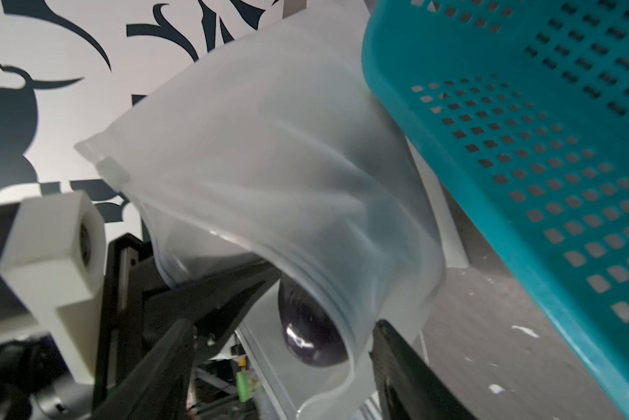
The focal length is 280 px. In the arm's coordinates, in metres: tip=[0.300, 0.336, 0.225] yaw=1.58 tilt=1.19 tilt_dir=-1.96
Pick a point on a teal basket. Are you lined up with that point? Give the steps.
Teal basket: pixel (532, 46)
Going straight down, the gripper lands at: (591, 249)
Gap right in the image ~ -0.037 m
Gap up in the image ~ 0.126 m
Image right, in the arm's axes = (cos(yaw), sin(yaw)) = (cos(1.58), sin(1.58)) = (-0.009, 1.000)
Image up, in the arm's axes = (-sin(yaw), cos(yaw)) = (-1.000, -0.009)
Move = gap right * image right + gap up * image up = -0.037 * (-0.009, 1.000) + 0.126 * (-1.000, -0.009) = (-0.126, -0.038) m
Target = tip + move = (0.300, 0.336) + (-0.126, -0.038) = (0.174, 0.298) m
Distance to move = sqrt((-0.126)**2 + (-0.038)**2) = 0.132 m
Lined up (within 0.02 m)? 0.132 >= 0.02, so no
